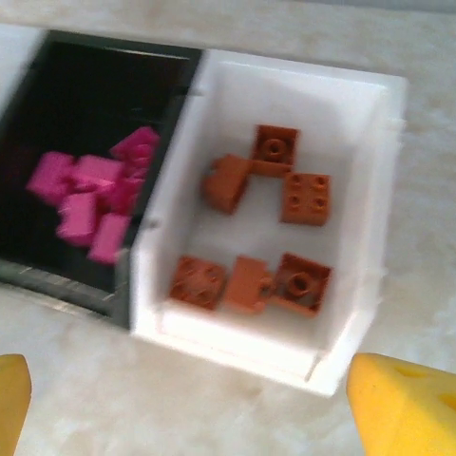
> Holding the gripper in place, would the pink brick at (114, 225) need a rightward shift to come in line with it? True or false?
true
> Along the horizontal axis, is the magenta brick at (76, 228) to the left of the gripper? True or false?
true
